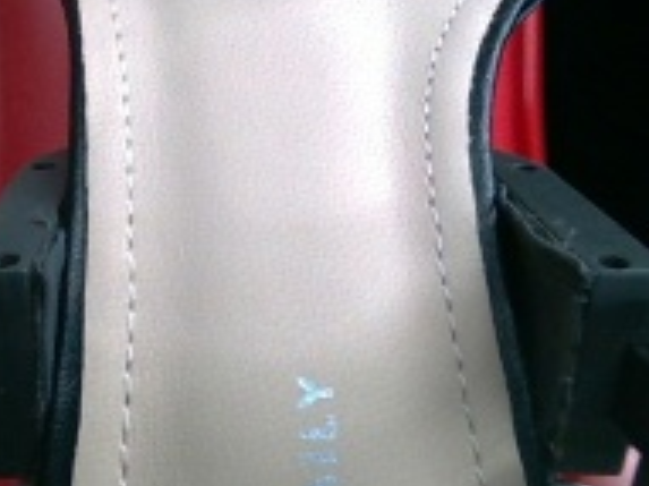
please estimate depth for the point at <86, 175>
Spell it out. Nine centimetres.
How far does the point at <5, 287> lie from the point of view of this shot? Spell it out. Seven centimetres.
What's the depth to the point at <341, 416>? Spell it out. Nine centimetres.
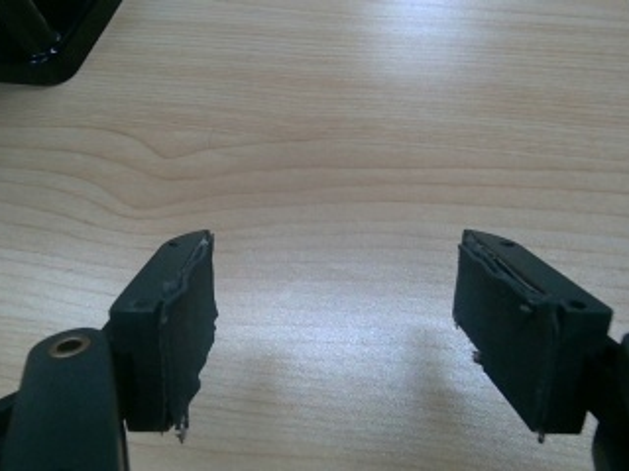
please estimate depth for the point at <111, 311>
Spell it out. Seven centimetres.
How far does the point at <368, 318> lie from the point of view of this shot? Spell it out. Fourteen centimetres.
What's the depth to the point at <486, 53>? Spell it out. Nineteen centimetres.
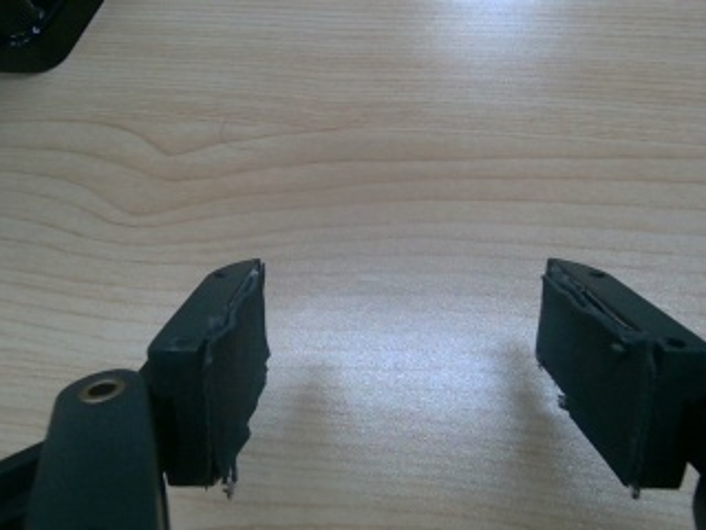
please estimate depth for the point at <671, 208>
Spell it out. Fourteen centimetres.
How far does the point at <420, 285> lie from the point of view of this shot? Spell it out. Fourteen centimetres.
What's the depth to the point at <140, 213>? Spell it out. Sixteen centimetres.
